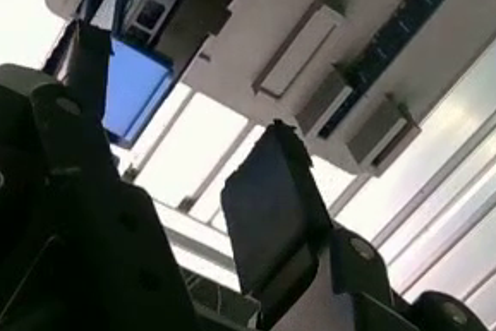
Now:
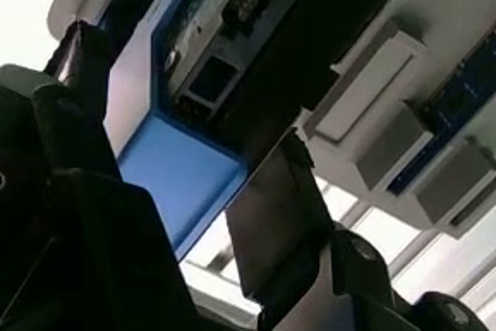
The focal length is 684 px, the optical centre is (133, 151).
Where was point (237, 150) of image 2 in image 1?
[169, 62]
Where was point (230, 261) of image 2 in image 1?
[196, 203]
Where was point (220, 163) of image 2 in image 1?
[156, 70]
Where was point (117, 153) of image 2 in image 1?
hidden
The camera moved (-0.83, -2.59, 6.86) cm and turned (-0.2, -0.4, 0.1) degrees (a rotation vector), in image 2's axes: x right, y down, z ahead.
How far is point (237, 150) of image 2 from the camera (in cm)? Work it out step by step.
In image 1: (169, 62)
Lens distortion: small
Corrected for the turn = (169, 62) rotated by (0.2, 0.4, -0.1) degrees = (174, 59)
Shift in y = 59 - 150 = -91 px
Pixels from centre = 59 - 151 = -92 px
Depth = (focal length * move down - pixels from centre * move ahead) / shift = (684 * (-2.59) - (-92) * 6.86) / (-91) = (-1771.56 - (-631.12)) / (-91) = -1140.44 / (-91) = 12.5 cm
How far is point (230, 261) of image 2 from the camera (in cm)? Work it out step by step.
In image 1: (196, 203)
Lens distortion: small
Corrected for the turn = (196, 203) rotated by (0.2, 0.4, -0.1) degrees = (201, 201)
Shift in y = 201 - 261 = -60 px
Pixels from centre = 201 - 151 = 50 px
Depth = (focal length * move down - pixels from centre * move ahead) / shift = (684 * (-2.59) - 50 * 6.86) / (-60) = (-1771.56 - 343) / (-60) = -2114.56 / (-60) = 35.2 cm
